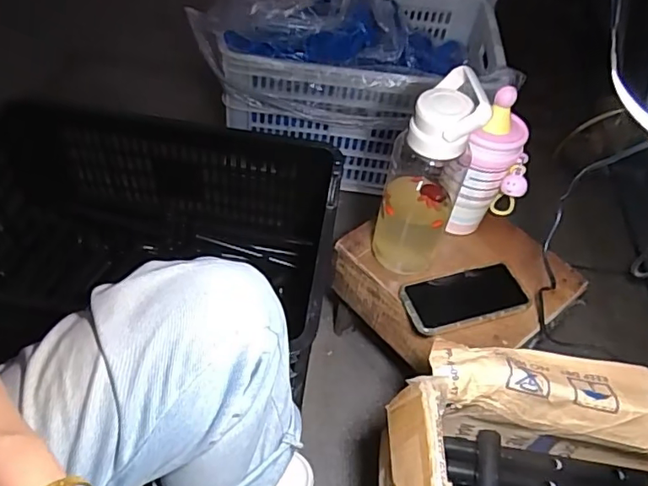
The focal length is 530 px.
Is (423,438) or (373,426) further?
(373,426)

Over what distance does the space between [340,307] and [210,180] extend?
29.7 cm

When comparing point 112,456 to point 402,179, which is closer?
point 112,456

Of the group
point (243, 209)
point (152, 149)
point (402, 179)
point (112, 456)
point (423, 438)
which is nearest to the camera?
point (112, 456)

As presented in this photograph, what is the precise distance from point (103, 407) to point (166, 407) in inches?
1.96

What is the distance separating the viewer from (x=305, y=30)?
907 mm

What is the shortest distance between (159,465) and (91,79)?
1.45 meters

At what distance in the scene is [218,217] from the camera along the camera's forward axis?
0.94m

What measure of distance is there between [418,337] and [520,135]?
29.0cm

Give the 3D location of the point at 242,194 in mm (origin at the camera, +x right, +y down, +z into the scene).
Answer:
(-136, -81, 883)

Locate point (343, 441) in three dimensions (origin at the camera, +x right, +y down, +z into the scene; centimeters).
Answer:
(3.0, 31.0, 83.8)

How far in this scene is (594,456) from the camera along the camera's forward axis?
0.59m

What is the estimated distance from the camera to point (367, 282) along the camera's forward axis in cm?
75.7

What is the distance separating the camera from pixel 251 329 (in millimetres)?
447

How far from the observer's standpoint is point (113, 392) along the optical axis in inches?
16.43

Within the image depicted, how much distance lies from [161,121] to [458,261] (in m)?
0.48

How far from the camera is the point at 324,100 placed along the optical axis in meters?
0.99

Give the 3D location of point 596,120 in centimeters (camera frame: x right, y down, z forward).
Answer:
(55.6, -25.1, 113.5)

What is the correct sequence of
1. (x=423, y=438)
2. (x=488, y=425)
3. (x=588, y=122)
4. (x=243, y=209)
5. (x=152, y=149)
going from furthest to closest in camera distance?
1. (x=588, y=122)
2. (x=243, y=209)
3. (x=152, y=149)
4. (x=488, y=425)
5. (x=423, y=438)

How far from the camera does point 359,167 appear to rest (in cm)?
112.8

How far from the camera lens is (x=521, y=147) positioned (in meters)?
0.69

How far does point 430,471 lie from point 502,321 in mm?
301

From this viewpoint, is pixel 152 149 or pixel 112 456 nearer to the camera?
pixel 112 456
